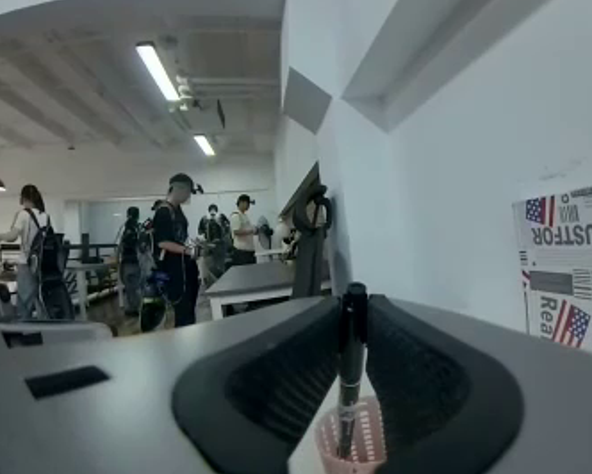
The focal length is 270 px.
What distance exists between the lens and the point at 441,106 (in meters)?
0.561

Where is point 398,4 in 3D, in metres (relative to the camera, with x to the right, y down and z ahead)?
(0.205, -0.503, 0.414)

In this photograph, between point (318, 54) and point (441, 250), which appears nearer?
point (441, 250)

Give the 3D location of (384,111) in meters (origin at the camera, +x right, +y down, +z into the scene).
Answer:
(0.318, -0.460, 0.880)

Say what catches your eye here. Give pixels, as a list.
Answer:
- slim dark pen (350, 360)

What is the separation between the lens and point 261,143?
5.064m

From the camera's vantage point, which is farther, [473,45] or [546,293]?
[473,45]

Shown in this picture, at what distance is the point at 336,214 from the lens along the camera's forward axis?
1.009 metres

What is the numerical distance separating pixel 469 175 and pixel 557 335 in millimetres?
377

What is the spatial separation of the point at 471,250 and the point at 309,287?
1.504 ft

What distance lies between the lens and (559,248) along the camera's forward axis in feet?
1.016

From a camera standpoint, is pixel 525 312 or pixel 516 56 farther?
pixel 525 312

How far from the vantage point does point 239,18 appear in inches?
85.08

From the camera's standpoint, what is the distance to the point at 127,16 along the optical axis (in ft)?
3.554

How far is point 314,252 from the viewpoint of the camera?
0.813 m

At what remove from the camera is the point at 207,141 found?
192.98 inches

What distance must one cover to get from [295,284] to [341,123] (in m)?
0.670

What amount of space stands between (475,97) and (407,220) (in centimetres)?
47.8
